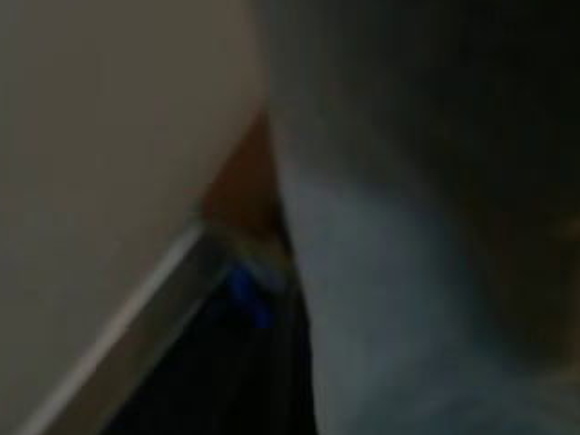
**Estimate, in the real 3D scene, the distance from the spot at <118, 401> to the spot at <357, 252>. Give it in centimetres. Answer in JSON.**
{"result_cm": 76}

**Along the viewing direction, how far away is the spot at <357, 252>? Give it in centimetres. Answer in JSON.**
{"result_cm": 5}

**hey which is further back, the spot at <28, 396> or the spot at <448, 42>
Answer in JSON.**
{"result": "spot at <28, 396>"}

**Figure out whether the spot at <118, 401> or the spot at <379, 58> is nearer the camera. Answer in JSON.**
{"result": "spot at <379, 58>"}

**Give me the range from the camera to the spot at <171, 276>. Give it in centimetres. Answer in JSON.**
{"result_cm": 79}

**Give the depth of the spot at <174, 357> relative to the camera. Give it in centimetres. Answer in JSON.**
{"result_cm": 78}

